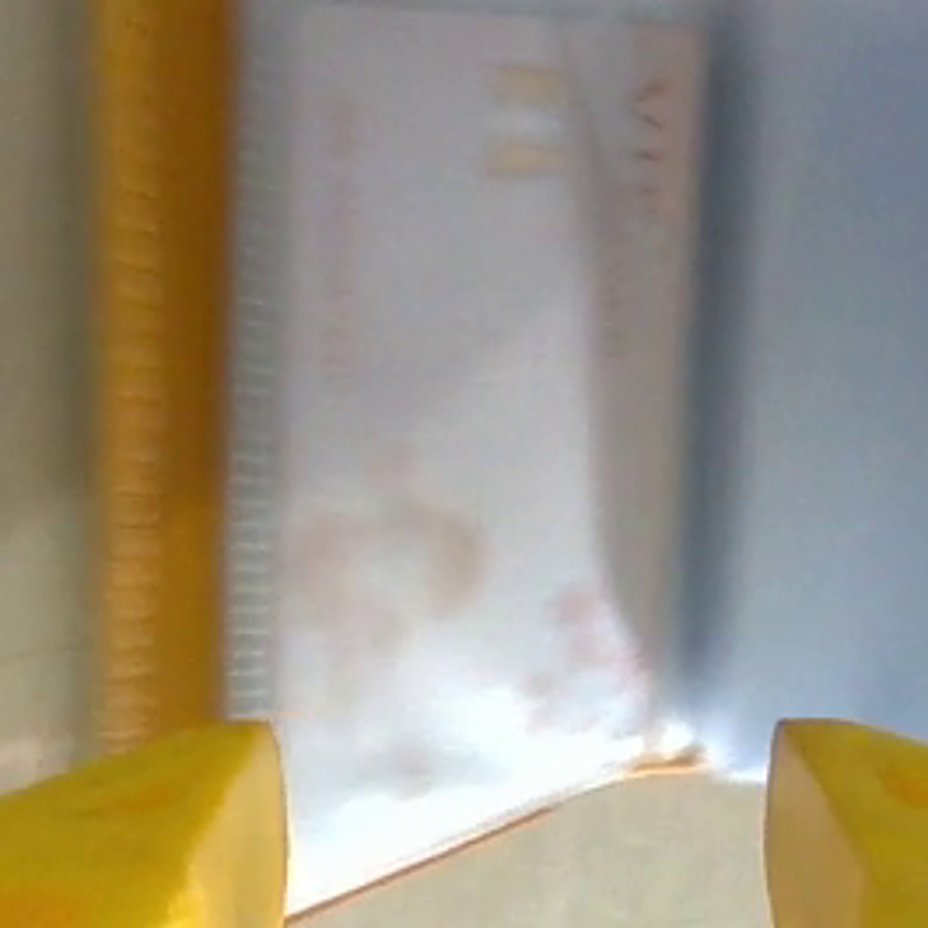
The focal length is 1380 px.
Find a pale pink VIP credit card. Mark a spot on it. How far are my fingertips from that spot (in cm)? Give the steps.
Where the fingertips would meet: pixel (524, 794), depth ≈ 9.3 cm
Pale pink VIP credit card: pixel (488, 166), depth ≈ 13.8 cm
Ahead = object depth - fingertip depth = 13.8 - 9.3 = 4.5 cm
Right of the fingertips ≈ -0.3 cm
Down from the fingertips ≈ -4.6 cm
Total distance = sqrt(ahead^2 + right^2 + down^2) = sqrt(4.5^2 + (-0.3)^2 + (-4.6)^2) = 6.4 cm
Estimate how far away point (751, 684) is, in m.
0.160
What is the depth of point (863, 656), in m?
0.155
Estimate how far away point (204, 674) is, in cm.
12.8
